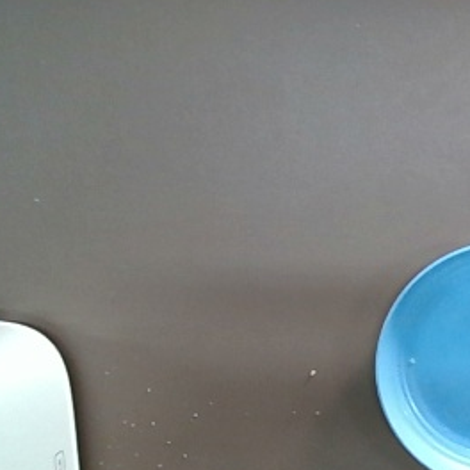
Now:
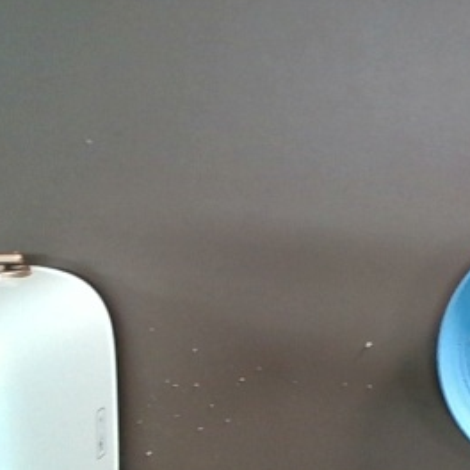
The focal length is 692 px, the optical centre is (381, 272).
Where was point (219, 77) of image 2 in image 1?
[154, 131]
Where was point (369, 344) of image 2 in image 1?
[313, 372]
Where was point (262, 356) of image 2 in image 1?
[213, 391]
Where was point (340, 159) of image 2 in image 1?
[272, 199]
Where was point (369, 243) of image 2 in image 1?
[305, 275]
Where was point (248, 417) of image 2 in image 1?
[204, 451]
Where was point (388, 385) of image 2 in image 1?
[335, 410]
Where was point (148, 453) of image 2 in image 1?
out of view
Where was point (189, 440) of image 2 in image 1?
out of view
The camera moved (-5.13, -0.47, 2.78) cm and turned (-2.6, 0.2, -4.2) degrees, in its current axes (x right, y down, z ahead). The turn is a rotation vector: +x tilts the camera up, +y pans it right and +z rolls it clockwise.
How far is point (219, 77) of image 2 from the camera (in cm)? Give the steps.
Same point in image 1: (154, 131)
Lens distortion: small
With the camera's turn undone = (154, 131) rotated by (2.6, -0.2, 4.2) degrees = (161, 81)
Disparity in x = 161 - 219 = -58 px
Pixels from centre = 161 - 381 = -220 px
Depth = (focal length * move right - pixels from centre * move ahead) / disparity = (692 * (-5.13) - (-220) * 2.78) / (-58) = (-3549.96 - (-611.6)) / (-58) = -2938.36 / (-58) = 50.7 cm
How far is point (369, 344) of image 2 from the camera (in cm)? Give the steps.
Same point in image 1: (313, 372)
Lens distortion: small
With the camera's turn undone = (313, 372) rotated by (2.6, -0.2, 4.2) degrees = (305, 335)
Disparity in x = 305 - 369 = -64 px
Pixels from centre = 305 - 381 = -76 px
Depth = (focal length * move right - pixels from centre * move ahead) / disparity = (692 * (-5.13) - (-76) * 2.78) / (-64) = (-3549.96 - (-211.28)) / (-64) = -3338.68 / (-64) = 52.2 cm
